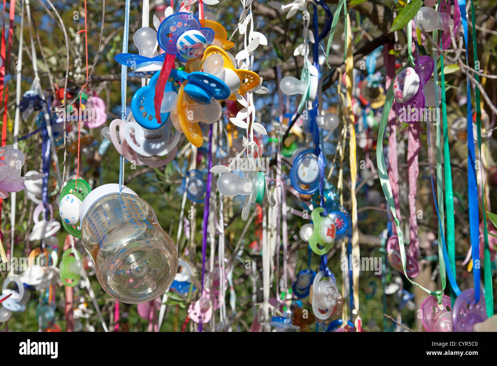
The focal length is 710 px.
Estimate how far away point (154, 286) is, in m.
0.48
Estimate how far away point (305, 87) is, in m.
0.64
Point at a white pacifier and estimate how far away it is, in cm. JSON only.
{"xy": [324, 296], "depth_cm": 64.0}
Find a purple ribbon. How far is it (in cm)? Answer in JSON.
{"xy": [205, 209], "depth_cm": 77.5}
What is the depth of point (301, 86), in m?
0.64
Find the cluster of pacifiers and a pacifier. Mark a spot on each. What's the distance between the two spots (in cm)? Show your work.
Cluster of pacifiers: at (176, 86), depth ≈ 50.5 cm
Pacifier: at (412, 89), depth ≈ 53.0 cm
Difference across the image ≈ 17.2 cm
Depth difference = 53.0 - 50.5 = 2.5 cm
Straight-line distance = sqrt(difference across the image^2 + depth difference^2) = sqrt(17.2^2 + 2.5^2) = 17.4 cm
